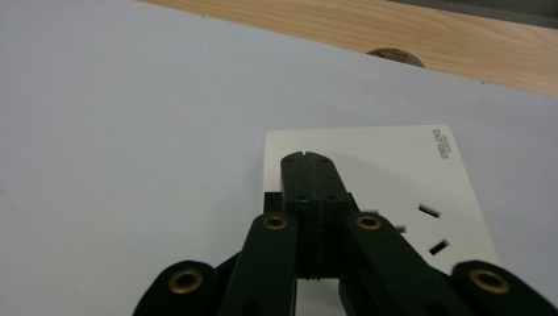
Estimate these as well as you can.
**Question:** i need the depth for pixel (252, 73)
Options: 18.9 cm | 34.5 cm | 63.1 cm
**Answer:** 18.9 cm

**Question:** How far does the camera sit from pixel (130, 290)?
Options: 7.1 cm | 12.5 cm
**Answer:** 12.5 cm

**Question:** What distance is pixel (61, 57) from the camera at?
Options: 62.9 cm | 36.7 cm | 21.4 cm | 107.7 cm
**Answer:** 21.4 cm

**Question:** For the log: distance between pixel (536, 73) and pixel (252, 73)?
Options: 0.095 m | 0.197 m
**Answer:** 0.197 m

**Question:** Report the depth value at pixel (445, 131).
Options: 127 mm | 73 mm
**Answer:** 127 mm

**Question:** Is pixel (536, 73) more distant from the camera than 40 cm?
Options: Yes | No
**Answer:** No

